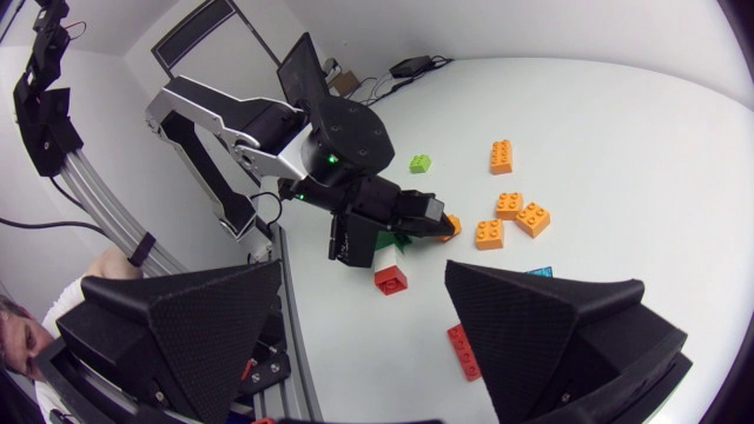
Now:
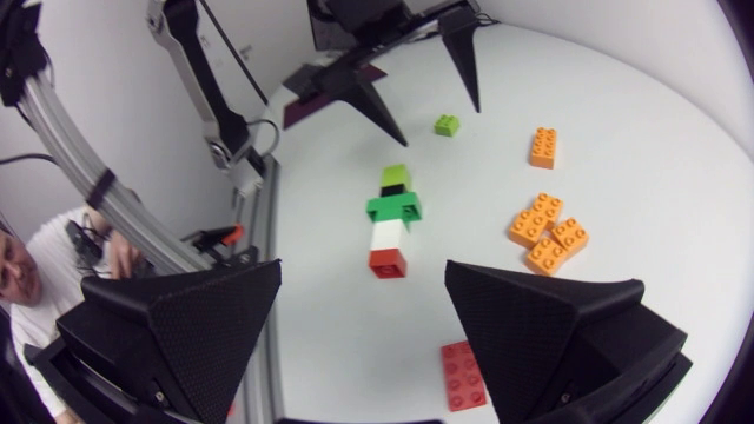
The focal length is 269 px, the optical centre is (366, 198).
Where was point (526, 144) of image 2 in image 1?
[486, 159]
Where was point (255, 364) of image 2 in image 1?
[292, 390]
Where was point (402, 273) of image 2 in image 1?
[403, 285]
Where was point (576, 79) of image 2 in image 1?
[523, 90]
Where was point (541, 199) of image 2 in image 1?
[502, 198]
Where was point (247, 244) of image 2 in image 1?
hidden
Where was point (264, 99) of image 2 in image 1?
[254, 178]
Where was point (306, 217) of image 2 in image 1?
[316, 265]
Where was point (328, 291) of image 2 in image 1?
[345, 317]
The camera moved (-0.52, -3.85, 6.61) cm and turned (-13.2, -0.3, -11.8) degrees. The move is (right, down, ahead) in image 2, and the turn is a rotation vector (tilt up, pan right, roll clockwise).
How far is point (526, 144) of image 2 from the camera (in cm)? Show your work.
Match in image 1: (486, 159)
Lens distortion: too large to triangulate
Depth by eye ~ 33.2 cm
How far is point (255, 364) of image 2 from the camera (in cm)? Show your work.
Match in image 1: (292, 390)
Lens distortion: too large to triangulate
Depth by eye ~ 22.5 cm
